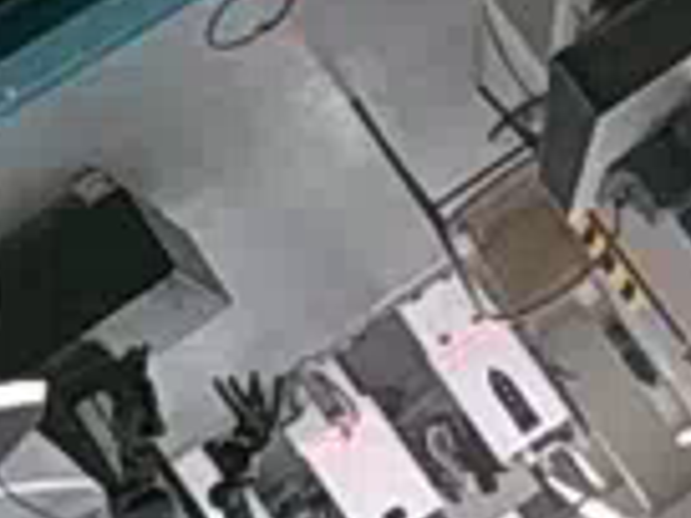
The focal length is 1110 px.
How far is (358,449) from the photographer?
6.054 metres

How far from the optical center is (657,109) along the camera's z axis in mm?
1494

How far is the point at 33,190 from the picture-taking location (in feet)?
9.113

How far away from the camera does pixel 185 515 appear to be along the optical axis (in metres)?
2.445

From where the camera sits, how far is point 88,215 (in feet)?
8.672

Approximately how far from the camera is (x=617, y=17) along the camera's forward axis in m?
1.369

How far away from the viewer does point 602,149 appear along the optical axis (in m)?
1.536

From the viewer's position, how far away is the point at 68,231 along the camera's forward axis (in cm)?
264.4

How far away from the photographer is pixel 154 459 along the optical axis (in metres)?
2.466
